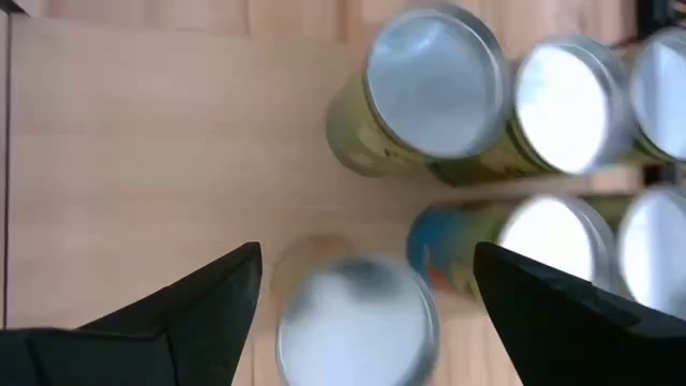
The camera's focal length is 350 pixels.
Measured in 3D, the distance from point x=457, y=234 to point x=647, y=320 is 13.3 cm.
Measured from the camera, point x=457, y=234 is 19.3 cm away.
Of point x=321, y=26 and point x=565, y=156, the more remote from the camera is point x=321, y=26.
